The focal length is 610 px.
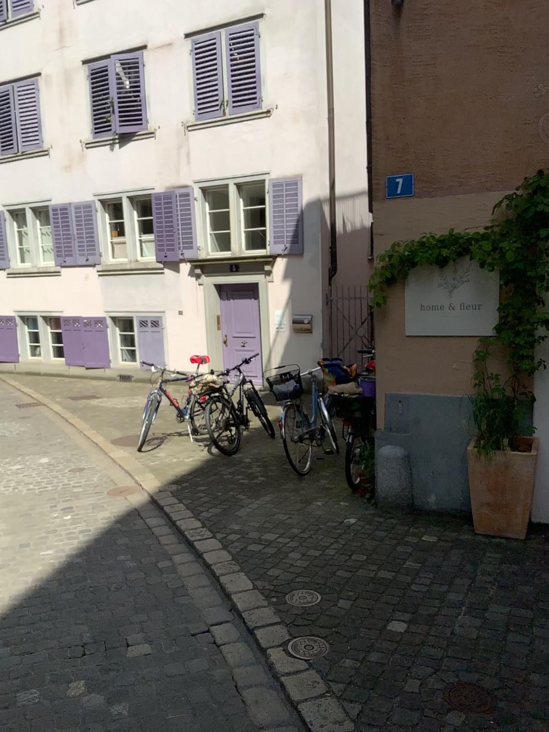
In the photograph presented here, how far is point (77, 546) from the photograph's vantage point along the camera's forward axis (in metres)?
4.22

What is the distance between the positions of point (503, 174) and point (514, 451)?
6.21 feet

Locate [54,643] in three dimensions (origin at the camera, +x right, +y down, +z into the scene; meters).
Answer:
(-1.07, 1.35, 2.96)

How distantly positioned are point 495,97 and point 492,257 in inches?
43.2

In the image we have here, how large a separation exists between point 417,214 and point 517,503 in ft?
6.99

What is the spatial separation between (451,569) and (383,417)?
1473 mm

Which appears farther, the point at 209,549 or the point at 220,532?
the point at 220,532

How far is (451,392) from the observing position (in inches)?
179

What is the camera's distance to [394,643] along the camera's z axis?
2.77m

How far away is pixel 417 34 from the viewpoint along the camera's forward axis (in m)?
4.29

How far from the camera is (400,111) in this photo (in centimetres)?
441

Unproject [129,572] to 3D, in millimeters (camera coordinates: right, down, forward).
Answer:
(-908, 1285, 3779)

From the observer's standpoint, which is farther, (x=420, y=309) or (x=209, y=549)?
(x=420, y=309)

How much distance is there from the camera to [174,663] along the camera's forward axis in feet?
9.04

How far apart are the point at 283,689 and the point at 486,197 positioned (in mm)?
3354

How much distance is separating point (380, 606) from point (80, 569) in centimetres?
190

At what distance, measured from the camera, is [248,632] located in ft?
9.77

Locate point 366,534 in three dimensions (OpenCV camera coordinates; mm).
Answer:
(620, 1173, 4199)

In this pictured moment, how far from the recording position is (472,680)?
2.47 m

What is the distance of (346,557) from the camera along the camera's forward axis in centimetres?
379
